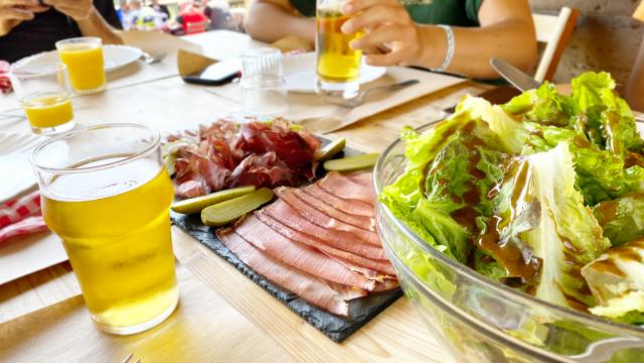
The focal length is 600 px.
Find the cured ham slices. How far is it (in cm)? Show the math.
Location: (317, 241)
Opposite edges: (220, 229), (383, 253)
Span in the image = √((383 − 220)² + (253 − 229)²) = 165 px
Physical span ≈ 14.0 cm
Depth = focal length × physical span / span in the image = 600 × 14.0 / 165 = 50.9 cm
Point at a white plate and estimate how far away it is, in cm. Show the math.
Location: (108, 53)
Opposite edges: (18, 61), (142, 53)
Span in the image = √((142 − 18)² + (61 − 53)²) = 124 px
Physical span ≈ 21.5 cm
Depth = focal length × physical span / span in the image = 600 × 21.5 / 124 = 104.0 cm
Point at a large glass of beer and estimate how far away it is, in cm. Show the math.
Location: (112, 221)
Opposite edges: (88, 128), (142, 330)
Span in the image = √((142 − 88)² + (330 − 128)²) = 209 px
Physical span ≈ 14.5 cm
Depth = focal length × physical span / span in the image = 600 × 14.5 / 209 = 41.6 cm
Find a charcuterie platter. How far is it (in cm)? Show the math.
Location: (286, 217)
Opposite edges: (179, 134), (388, 304)
Span in the image = √((388 − 179)² + (304 − 134)²) = 269 px
Physical span ≈ 24.5 cm
Depth = focal length × physical span / span in the image = 600 × 24.5 / 269 = 54.6 cm
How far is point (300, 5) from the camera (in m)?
1.382
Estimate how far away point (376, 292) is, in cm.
46.0
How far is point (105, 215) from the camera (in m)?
0.401
